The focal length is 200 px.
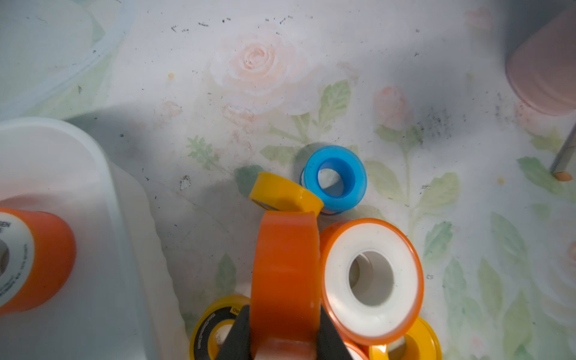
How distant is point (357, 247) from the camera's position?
133 mm

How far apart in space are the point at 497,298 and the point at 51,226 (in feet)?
1.228

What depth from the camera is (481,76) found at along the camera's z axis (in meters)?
0.228

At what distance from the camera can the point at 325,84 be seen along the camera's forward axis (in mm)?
210

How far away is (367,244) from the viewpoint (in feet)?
0.439

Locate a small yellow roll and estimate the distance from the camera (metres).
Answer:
[285,193], 0.138 metres

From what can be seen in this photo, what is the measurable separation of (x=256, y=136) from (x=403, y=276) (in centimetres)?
15.7

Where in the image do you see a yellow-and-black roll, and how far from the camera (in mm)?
(212, 330), 144 mm

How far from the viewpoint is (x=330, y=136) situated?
19.9 cm

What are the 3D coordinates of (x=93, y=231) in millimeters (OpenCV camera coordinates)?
(-153, 30, 164)

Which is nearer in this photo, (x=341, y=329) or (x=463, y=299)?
(x=341, y=329)

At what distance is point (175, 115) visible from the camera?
0.626 feet

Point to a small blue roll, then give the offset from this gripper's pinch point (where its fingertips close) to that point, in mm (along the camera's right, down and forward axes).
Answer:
[334,177], offset (50, -62, 95)

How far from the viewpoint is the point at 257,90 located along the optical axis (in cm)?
20.2

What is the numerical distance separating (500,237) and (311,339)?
9.19 inches

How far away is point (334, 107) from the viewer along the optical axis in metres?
0.206

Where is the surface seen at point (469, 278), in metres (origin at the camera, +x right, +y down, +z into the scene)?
(0.171, 0.073, 0.183)

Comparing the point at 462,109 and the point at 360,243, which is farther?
the point at 462,109

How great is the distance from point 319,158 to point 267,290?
12.0 centimetres
